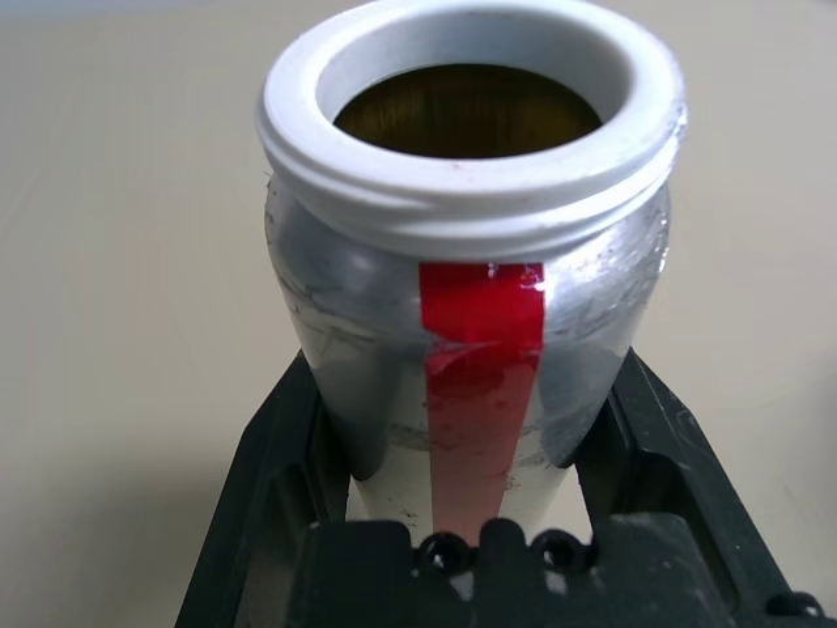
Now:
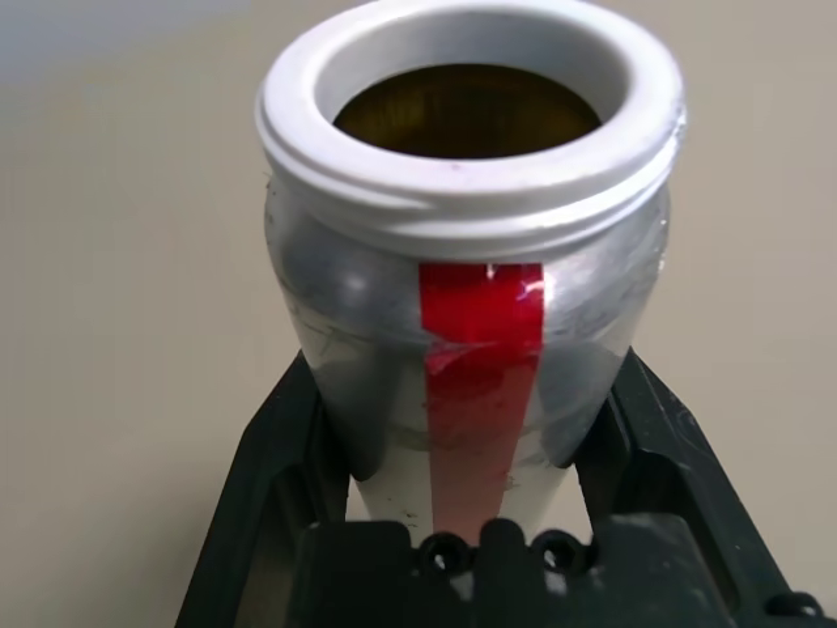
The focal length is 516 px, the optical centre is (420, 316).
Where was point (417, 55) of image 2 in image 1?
moved
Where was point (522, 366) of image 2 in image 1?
on the gripper
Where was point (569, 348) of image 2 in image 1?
on the gripper
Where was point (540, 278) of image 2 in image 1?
moved
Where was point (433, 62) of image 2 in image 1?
moved
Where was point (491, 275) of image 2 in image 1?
moved
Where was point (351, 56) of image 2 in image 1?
moved
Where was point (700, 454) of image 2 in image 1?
on the gripper
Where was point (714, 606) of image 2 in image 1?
on the gripper
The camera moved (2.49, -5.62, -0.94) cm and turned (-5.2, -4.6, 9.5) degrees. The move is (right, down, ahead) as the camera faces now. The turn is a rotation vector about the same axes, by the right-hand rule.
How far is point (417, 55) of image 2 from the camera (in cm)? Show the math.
Same point in image 1: it moved, so can't triangulate
Estimated depth: about 7.4 cm
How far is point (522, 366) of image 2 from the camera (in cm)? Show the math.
Same point in image 1: it moves with the camera, so can't triangulate
Estimated depth: about 6.0 cm
